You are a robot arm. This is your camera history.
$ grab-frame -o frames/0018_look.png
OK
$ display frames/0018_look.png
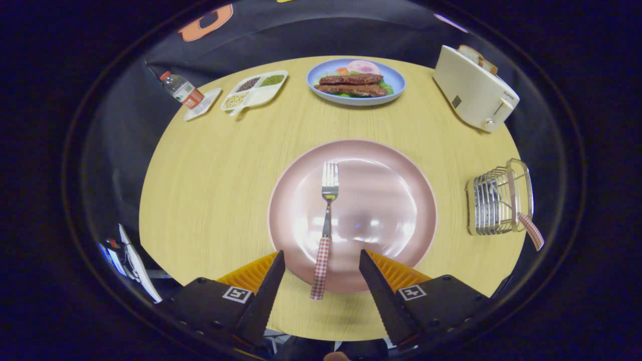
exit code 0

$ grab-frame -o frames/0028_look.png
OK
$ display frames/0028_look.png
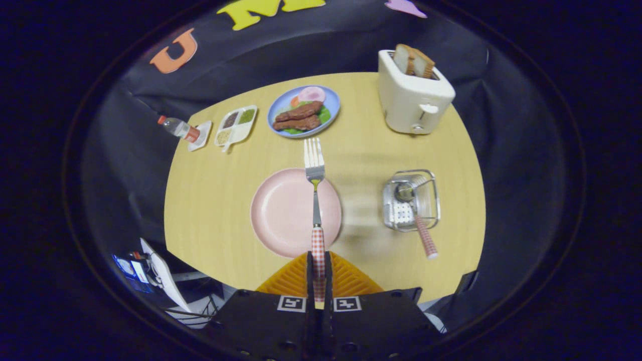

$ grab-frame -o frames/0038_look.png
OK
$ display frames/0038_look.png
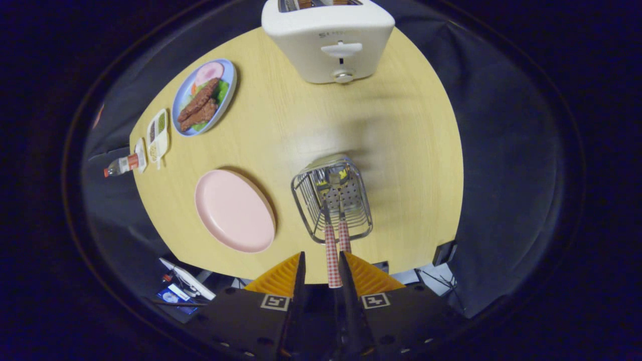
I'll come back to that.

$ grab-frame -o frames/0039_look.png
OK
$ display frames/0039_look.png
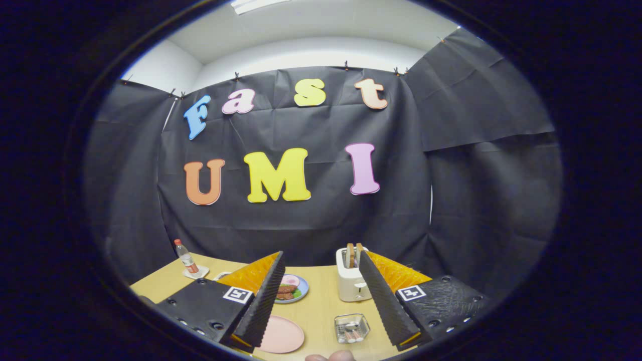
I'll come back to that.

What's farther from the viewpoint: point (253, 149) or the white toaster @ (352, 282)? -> Point (253, 149)
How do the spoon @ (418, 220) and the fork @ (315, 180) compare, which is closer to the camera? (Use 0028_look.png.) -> The fork
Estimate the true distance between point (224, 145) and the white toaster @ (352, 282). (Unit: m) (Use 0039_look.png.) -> 1.012 metres
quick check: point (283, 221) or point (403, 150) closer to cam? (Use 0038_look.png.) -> Point (403, 150)
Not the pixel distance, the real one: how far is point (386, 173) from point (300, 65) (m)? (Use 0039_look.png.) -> 1.136 metres
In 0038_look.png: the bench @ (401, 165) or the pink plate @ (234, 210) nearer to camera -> The bench
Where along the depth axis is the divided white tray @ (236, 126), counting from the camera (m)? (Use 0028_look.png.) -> 0.426 metres
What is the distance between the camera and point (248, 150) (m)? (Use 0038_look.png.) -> 0.264 metres
